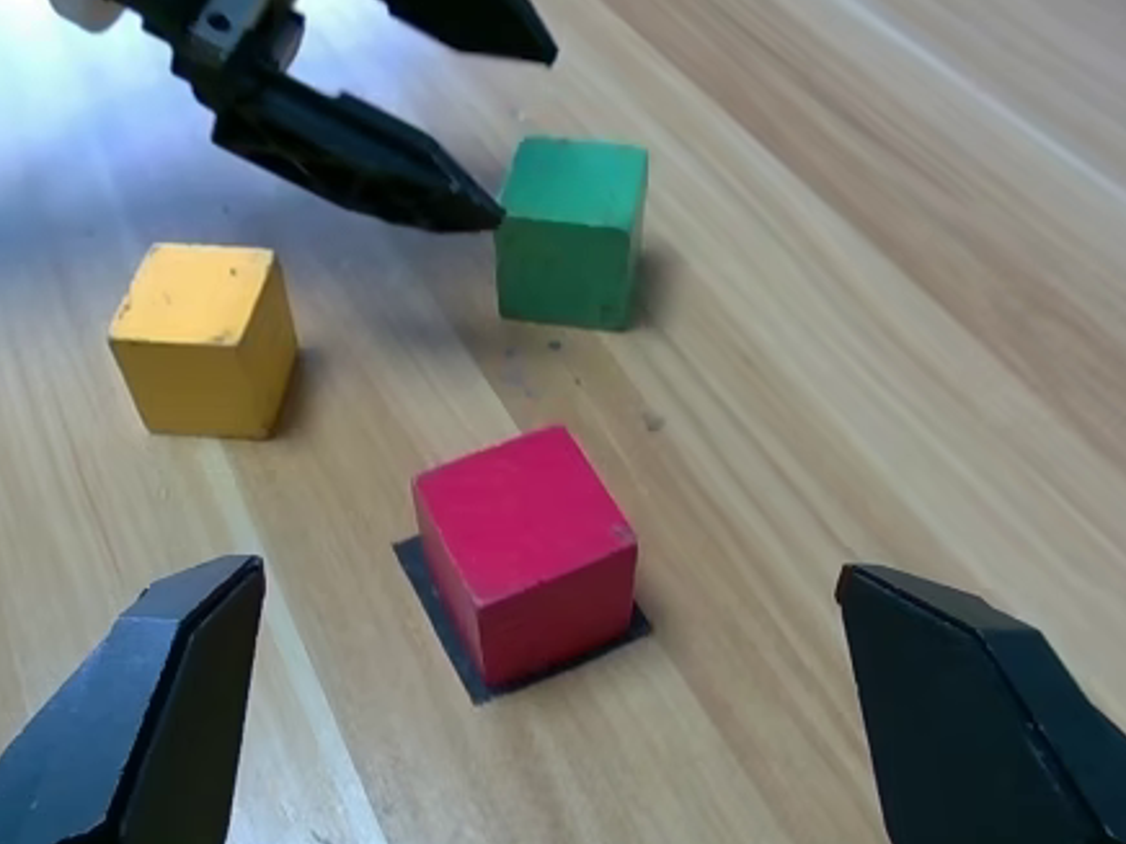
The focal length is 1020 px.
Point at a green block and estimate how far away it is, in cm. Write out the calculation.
Location: (574, 197)
Opposite edges: (559, 325), (579, 142)
Size in pixels = sqrt((579 - 559)^2 + (325 - 142)^2) = 184 px
Physical size: about 5.5 cm
Depth = focal length * physical size / size in pixels = 1020 * 5.5 / 184 = 30.5 cm
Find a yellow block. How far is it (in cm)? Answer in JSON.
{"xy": [202, 334], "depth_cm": 27.7}
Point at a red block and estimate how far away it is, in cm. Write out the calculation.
Location: (528, 545)
Opposite edges: (491, 451), (575, 656)
Size in pixels = sqrt((575 - 491)^2 + (656 - 451)^2) = 222 px
Physical size: about 5.4 cm
Depth = focal length * physical size / size in pixels = 1020 * 5.4 / 222 = 24.8 cm
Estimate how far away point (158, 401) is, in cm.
29.9
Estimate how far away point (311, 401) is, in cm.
31.5
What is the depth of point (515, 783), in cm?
23.7
